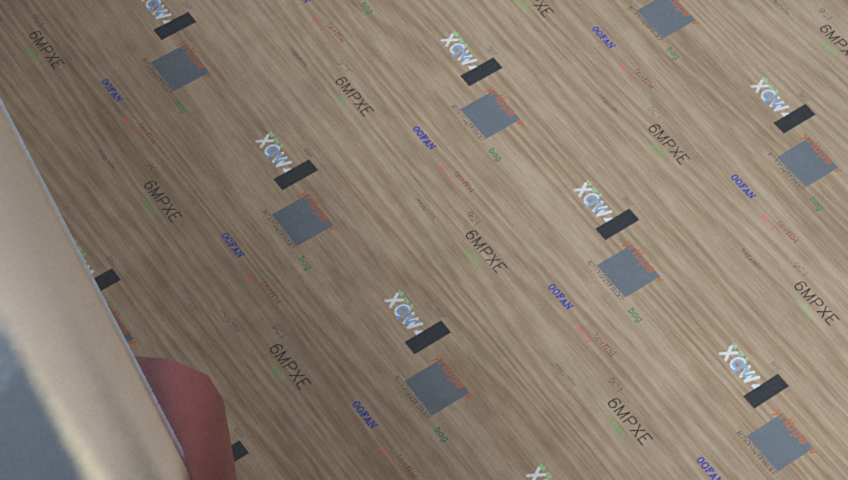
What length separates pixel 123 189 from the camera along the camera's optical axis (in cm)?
188.2

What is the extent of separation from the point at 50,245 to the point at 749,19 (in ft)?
4.490

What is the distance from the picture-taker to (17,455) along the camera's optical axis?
0.750 m

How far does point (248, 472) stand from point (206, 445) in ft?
2.818

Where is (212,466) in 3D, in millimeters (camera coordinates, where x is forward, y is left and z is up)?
(885, 82, -88)

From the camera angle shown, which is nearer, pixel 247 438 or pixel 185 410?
pixel 185 410

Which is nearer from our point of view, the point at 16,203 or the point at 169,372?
the point at 16,203

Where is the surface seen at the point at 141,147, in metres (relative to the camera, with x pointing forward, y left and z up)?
(1.905, 0.237, 0.078)

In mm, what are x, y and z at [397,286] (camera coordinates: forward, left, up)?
(1835, 21, -38)

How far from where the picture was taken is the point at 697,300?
1.833m

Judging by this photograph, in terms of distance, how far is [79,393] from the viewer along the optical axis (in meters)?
0.744

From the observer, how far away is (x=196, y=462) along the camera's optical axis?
87.7 centimetres

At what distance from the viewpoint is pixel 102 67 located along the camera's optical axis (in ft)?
6.400

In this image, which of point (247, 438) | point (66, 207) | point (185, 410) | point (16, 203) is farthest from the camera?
point (66, 207)

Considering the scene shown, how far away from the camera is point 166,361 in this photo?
2.937 ft

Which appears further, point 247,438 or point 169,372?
point 247,438

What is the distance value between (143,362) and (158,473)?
0.081 meters

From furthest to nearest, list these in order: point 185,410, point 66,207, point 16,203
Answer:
point 66,207
point 185,410
point 16,203

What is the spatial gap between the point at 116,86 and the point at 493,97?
323 mm

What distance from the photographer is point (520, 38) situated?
1977 mm

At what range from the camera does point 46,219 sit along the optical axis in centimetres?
69.5

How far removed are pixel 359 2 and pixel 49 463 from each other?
1270mm

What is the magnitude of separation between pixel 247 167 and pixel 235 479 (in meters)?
1.003
